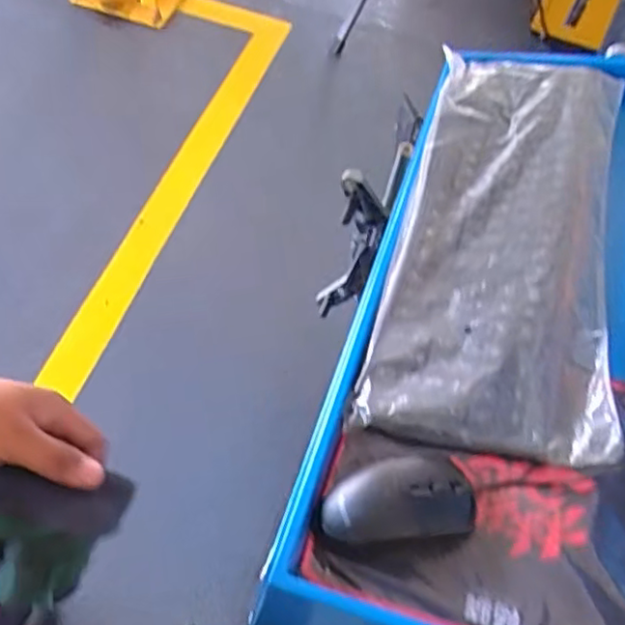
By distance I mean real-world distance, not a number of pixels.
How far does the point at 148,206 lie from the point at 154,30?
78.5 cm

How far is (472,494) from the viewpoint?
0.47 m

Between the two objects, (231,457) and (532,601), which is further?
(231,457)

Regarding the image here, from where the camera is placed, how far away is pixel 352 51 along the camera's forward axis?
2200 mm

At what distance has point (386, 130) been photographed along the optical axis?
203.5 cm

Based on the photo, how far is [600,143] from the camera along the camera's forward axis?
0.65m

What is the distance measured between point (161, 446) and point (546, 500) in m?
1.29

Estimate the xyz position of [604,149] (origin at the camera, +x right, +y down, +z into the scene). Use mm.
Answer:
(277, -155, 652)

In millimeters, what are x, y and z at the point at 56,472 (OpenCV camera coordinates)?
(-161, 101, 401)

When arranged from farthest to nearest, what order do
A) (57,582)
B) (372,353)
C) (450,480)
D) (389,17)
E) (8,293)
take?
(389,17), (8,293), (372,353), (450,480), (57,582)

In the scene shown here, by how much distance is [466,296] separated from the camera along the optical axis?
555 millimetres

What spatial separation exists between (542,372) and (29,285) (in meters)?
1.54

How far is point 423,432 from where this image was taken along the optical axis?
0.50m

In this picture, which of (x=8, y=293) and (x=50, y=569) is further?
(x=8, y=293)

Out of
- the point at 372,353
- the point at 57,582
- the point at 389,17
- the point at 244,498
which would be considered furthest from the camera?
the point at 389,17

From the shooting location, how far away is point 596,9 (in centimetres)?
213.5

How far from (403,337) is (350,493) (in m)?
0.14

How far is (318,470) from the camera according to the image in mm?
486

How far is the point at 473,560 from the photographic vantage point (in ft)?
1.49

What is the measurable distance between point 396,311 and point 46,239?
148.7 cm

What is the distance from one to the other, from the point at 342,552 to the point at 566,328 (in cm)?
24.7

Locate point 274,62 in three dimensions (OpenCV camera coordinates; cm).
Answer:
(-12.6, -82.4, 217.9)

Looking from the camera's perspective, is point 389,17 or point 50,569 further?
point 389,17
